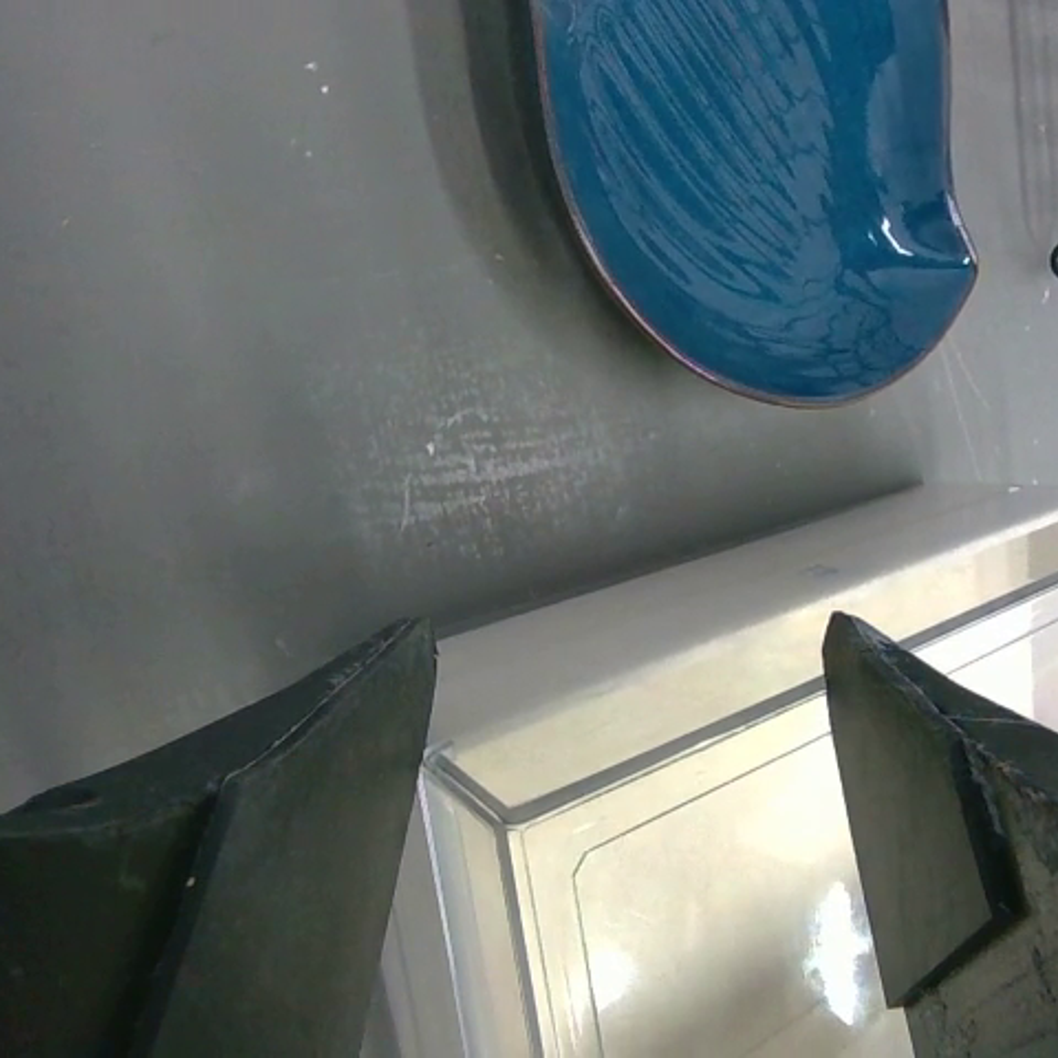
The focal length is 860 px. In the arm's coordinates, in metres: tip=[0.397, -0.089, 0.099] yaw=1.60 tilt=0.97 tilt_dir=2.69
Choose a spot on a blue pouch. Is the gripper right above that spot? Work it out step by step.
Blue pouch: pixel (752, 177)
Going straight down, the gripper lands at: (447, 593)
Error right in the image ≈ 0.088 m
Error up in the image ≈ 0.115 m
Image right, in the arm's axes = (cos(yaw), sin(yaw)) = (cos(1.60), sin(1.60)) = (-0.029, 1.000)
Image up, in the arm's axes = (-sin(yaw), cos(yaw)) = (-1.000, -0.029)
Move = error right × image right + error up × image up = 0.088 × (-0.029, 1.000) + 0.115 × (-1.000, -0.029) = (-0.118, 0.085) m
Goal = tip + move = (0.397, -0.089) + (-0.118, 0.085) = (0.279, -0.004) m
Distance to move = √((-0.118)² + 0.085²) = 0.145 m
Lined up (within 0.02 m)? 0.145 ≥ 0.02, so no
